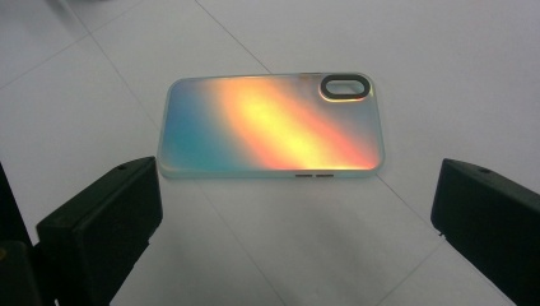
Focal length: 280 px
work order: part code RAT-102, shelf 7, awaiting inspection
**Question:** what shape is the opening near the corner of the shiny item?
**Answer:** a rounded oval

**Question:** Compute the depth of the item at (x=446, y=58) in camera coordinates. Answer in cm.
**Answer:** roughly 20.1 cm

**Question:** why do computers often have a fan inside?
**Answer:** it moves air over the hot parts so they don't overheat.

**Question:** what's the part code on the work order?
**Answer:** RAT-102

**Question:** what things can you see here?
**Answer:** a phone case and two dark gripper jaws on a pale surface

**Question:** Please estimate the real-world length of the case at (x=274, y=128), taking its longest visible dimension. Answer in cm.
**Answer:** roughly 14.6 cm

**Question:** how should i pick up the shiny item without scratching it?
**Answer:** grip it gently by its edges and avoid dragging it across the surface.

